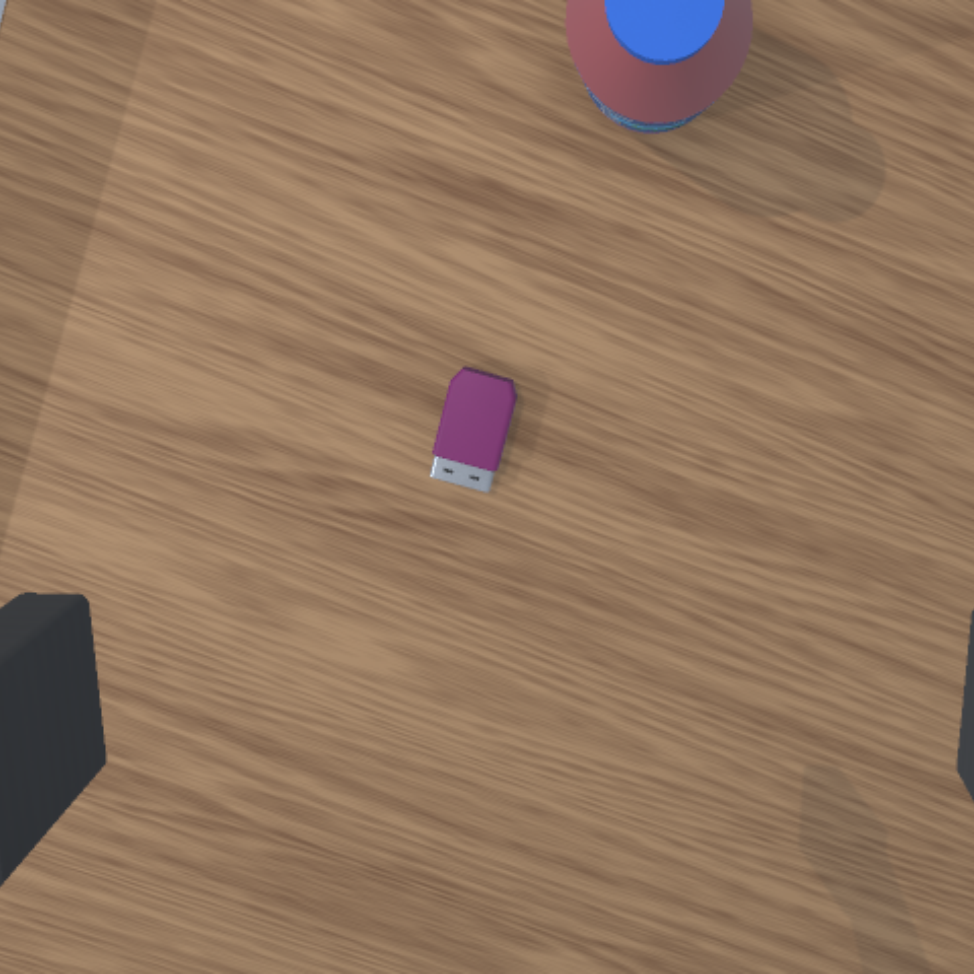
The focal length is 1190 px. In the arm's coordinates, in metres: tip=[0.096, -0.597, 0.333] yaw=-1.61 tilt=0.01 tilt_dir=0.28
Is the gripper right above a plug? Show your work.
Plug: at (473, 429)
Going straight down, the gripper lands at: (600, 325)
Offset right in the image ≈ -0.051 m
Offset up in the image ≈ -0.042 m
Image right, in the arm's axes = (cos(yaw), sin(yaw)) = (cos(-1.61), sin(-1.61)) = (-0.039, -0.999)
Image up, in the arm's axes = (-sin(yaw), cos(yaw)) = (0.999, -0.039)
Move = offset right × image right + offset up × image up = -0.051 × (-0.039, -0.999) + (-0.042) × (0.999, -0.039) = (-0.040, 0.053) m
Goal = tip + move = (0.096, -0.597) + (-0.040, 0.053) = (0.056, -0.544) m
Length of the move = √((-0.040)² + 0.053²) = 0.066 m
Lined up (within 0.02 m)? 0.066 ≥ 0.02, so no
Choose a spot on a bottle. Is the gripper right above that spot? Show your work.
Bottle: at (658, 43)
Going straight down, the gripper lands at: (600, 325)
Offset right in the image ≈ 0.017 m
Offset up in the image ≈ 0.093 m
Image right, in the arm's axes = (cos(yaw), sin(yaw)) = (cos(-1.61), sin(-1.61)) = (-0.039, -0.999)
Image up, in the arm's axes = (-sin(yaw), cos(yaw)) = (0.999, -0.039)
Move = offset right × image right + offset up × image up = 0.017 × (-0.039, -0.999) + 0.093 × (0.999, -0.039) = (0.092, -0.021) m
Goal = tip + move = (0.096, -0.597) + (0.092, -0.021) = (0.188, -0.618) m
Length of the move = √(0.092² + (-0.021)²) = 0.094 m
Lined up (within 0.02 m)? 0.094 ≥ 0.02, so no
